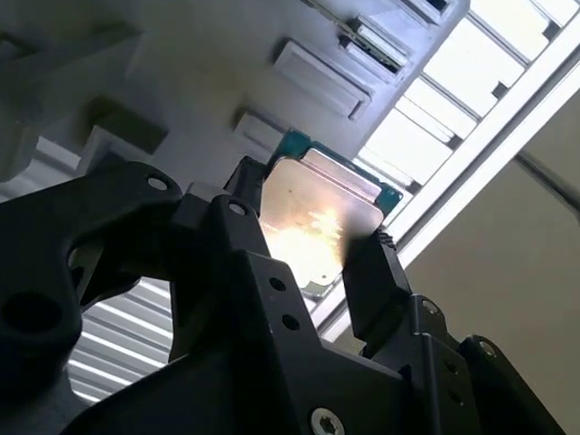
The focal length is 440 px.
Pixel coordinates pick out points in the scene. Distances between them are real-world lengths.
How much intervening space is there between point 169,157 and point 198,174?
0.068 feet

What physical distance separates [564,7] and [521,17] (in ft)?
0.08

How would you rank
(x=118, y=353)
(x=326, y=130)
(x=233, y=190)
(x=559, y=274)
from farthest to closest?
(x=559, y=274) → (x=118, y=353) → (x=326, y=130) → (x=233, y=190)

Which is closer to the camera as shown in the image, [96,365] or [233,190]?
[233,190]

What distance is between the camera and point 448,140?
0.28m

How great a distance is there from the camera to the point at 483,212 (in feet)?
4.12

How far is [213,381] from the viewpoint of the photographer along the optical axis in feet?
0.23

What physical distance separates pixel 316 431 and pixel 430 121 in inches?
9.90

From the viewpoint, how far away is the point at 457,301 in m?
1.43

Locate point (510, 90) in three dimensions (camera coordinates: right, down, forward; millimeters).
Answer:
(136, -79, 267)

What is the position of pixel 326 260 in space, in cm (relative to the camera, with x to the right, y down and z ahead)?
(1.3, 1.5, 15.1)

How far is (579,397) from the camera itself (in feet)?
5.54

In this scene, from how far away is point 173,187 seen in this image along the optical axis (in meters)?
0.11

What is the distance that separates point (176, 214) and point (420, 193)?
0.759ft

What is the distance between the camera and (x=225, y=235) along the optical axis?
9.6 cm

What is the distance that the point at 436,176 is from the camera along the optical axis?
29.6cm

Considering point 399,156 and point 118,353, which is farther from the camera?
point 118,353
